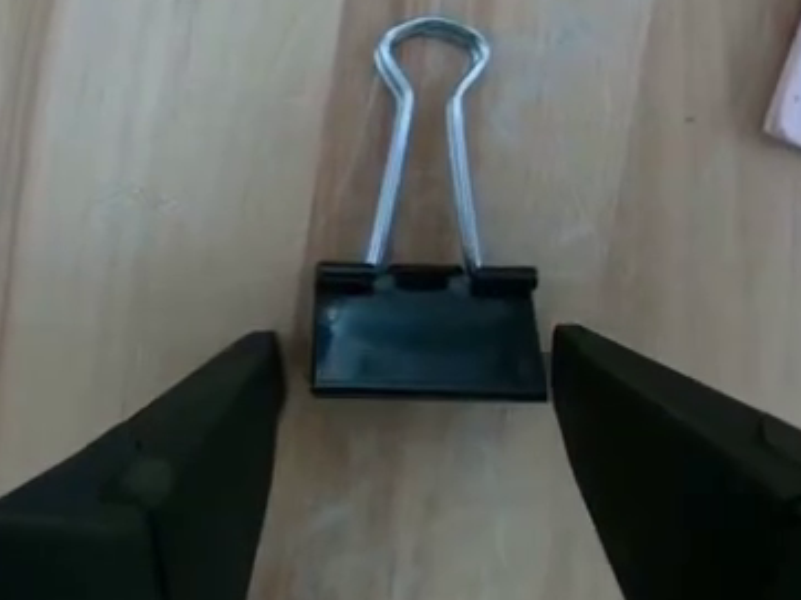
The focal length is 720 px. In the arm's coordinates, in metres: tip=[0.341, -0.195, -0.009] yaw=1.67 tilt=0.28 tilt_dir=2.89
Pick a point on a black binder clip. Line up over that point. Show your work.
Black binder clip: pixel (425, 326)
Spot straight below the gripper: (406, 351)
Offset right in the picture ≈ 0.001 m
Offset up in the picture ≈ 0.006 m
Picture right, in the arm's axes = (cos(yaw), sin(yaw)) = (cos(1.67), sin(1.67)) = (-0.099, 0.995)
Picture up, in the arm's axes = (-sin(yaw), cos(yaw)) = (-0.995, -0.099)
Move = offset right × picture right + offset up × picture up = 0.001 × (-0.099, 0.995) + 0.006 × (-0.995, -0.099) = (-0.006, 0.000) m
New position = tip + move = (0.341, -0.195) + (-0.006, 0.000) = (0.335, -0.195) m
Distance to move = √((-0.006)² + 0.000²) = 0.006 m
Lined up before moving (within 0.02 m)? 0.006 < 0.02, so yes
